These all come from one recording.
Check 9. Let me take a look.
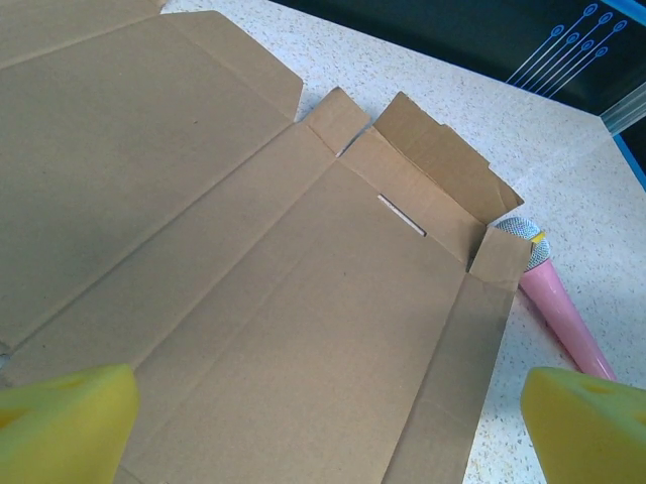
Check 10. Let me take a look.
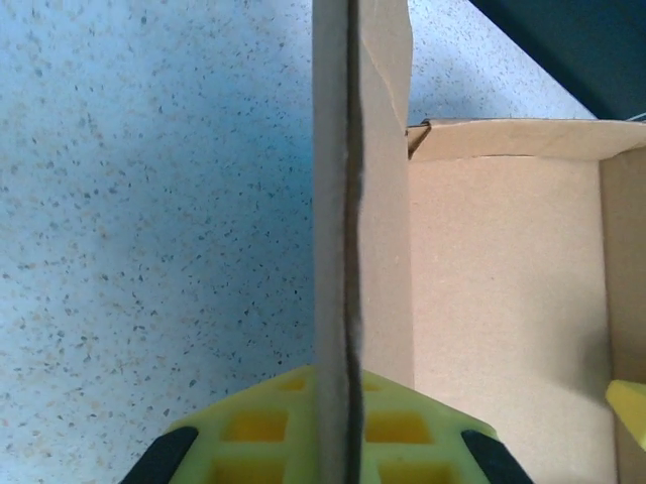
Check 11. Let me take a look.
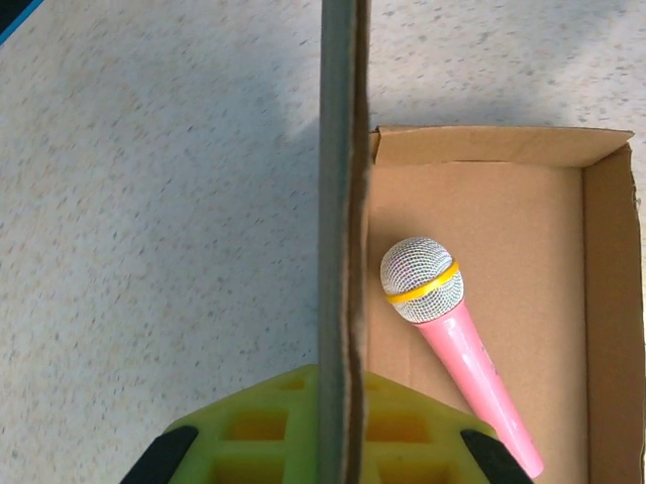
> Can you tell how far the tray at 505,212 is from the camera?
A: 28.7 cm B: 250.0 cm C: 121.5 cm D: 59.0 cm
A: 28.7 cm
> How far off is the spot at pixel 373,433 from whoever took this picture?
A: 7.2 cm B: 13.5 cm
A: 7.2 cm
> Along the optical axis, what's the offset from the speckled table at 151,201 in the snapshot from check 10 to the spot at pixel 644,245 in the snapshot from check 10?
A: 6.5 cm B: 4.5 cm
B: 4.5 cm
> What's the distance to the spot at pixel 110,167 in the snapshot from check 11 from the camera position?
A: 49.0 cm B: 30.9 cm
B: 30.9 cm
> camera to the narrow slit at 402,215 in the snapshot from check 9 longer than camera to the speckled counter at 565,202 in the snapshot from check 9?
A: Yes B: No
B: No
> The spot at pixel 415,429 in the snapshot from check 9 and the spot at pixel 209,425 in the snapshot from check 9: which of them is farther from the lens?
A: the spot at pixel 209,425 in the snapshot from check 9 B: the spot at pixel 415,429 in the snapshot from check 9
B: the spot at pixel 415,429 in the snapshot from check 9
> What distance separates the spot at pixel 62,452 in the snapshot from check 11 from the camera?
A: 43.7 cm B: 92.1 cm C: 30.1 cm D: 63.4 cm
C: 30.1 cm
